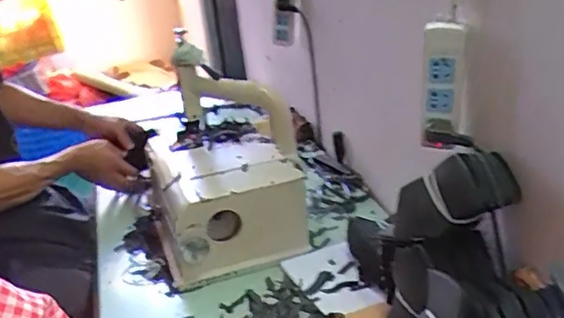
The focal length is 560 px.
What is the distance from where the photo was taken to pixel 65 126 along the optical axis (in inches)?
42.27

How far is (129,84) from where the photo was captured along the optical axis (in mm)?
2267

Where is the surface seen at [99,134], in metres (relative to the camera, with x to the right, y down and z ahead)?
(-0.347, -0.047, 1.070)

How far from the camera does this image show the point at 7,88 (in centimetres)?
105.5

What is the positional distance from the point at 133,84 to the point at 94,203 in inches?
49.77

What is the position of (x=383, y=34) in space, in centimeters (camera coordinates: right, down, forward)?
(12.8, -15.6, 70.8)

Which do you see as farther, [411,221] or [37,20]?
[37,20]

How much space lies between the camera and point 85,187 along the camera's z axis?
107.5 centimetres

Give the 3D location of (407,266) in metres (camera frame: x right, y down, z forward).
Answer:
(0.147, 0.127, 0.664)

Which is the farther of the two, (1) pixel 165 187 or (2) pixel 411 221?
(1) pixel 165 187

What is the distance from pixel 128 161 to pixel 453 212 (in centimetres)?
65.2

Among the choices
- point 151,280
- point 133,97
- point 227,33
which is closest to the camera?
point 151,280

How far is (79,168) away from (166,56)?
3.779 ft

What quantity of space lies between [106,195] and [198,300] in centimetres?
37.8

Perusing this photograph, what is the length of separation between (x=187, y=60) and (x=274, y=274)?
355 millimetres

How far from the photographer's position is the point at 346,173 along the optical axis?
1.078m

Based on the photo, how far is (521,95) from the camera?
0.771 m

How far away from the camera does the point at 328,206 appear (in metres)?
1.026

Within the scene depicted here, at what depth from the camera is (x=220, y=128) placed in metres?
0.997

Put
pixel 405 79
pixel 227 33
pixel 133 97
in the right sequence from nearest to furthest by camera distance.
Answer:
pixel 405 79, pixel 227 33, pixel 133 97

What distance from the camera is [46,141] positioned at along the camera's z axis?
3.514 ft

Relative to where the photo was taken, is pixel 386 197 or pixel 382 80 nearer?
pixel 382 80

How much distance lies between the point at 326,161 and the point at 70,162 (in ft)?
1.622
